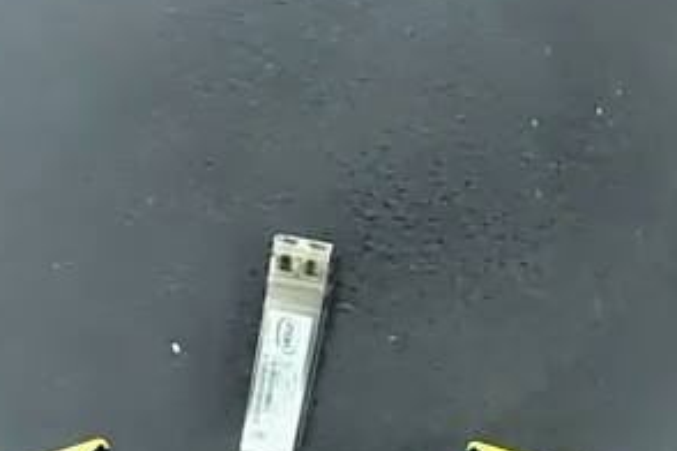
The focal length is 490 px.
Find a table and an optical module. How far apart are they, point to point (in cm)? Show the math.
Table: at (563, 127), depth ≈ 10.5 cm
Optical module: at (286, 318), depth ≈ 11.6 cm
Difference in the image plane ≈ 8.5 cm
Depth difference = 11.6 − 10.5 = 1.1 cm
Distance = √(difference in the image plane² + depth difference²) = √(8.5² + 1.1²) = 8.6 cm
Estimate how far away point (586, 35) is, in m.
0.102
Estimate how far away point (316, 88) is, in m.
0.121
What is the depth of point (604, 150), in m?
0.103
